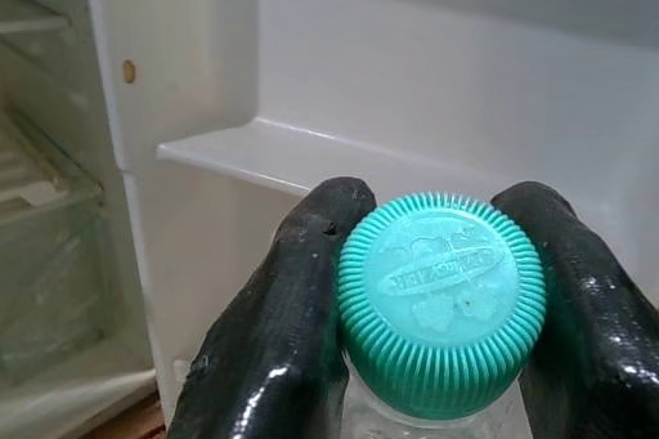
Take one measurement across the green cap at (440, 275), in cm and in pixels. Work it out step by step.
Actual size ~ 3.3 cm
Edges: (440, 195), (440, 419)
Size in pixels = 419 - 195 = 224 px
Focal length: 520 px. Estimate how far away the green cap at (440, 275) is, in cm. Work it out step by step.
Depth = focal length * actual size / size in pixels = 520 * 3.3 / 224 = 7.7 cm
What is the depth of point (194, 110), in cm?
36.5
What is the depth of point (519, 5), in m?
0.292
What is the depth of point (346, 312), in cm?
7.1
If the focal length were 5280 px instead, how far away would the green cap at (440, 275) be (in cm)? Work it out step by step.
Depth = focal length * actual size / size in pixels = 5280 * 3.3 / 224 = 77.8 cm
